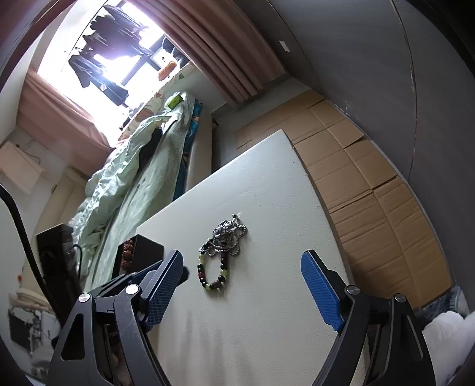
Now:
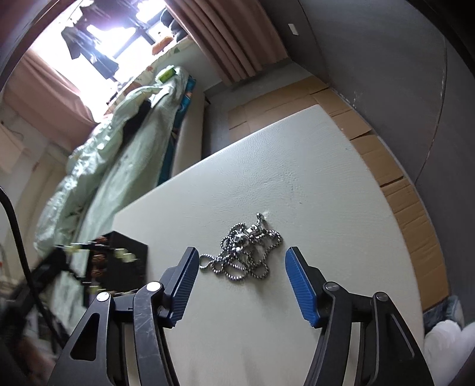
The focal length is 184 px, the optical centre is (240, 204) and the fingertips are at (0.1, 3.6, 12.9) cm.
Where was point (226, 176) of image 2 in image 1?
[218, 191]
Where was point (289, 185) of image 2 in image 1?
[254, 194]
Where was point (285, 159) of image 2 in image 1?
[255, 175]
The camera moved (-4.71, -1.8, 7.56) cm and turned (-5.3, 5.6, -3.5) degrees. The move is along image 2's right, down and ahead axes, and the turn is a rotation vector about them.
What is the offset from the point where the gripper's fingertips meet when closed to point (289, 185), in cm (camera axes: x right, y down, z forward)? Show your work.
Match in image 1: (254, 194)
Lens distortion: small
Corrected for the turn = (254, 194) rotated by (5.3, -5.6, 3.5) degrees = (237, 177)
Disparity in x = 237 - 289 = -52 px
Pixels from centre = 237 - 240 = -3 px
Depth = (focal length * move right - pixels from centre * move ahead) / disparity = (184 * (-4.71) - (-3) * 7.56) / (-52) = (-866.64 - (-22.68)) / (-52) = -843.96 / (-52) = 16.2 cm
Right of the camera = (x - centre x) * depth / focal length = (289 - 240) * 16.2 / 184 = 4.3 cm
Down from the camera = (y - centre y) * depth / focal length = (185 - 204) * 16.2 / 184 = -1.7 cm
Offset = (right, down, depth) - fingertips = (4.3, -1.7, 16.2) - (0.1, 3.6, 12.9) = (4.2, -5.3, 3.3) cm
Between the fingers? no
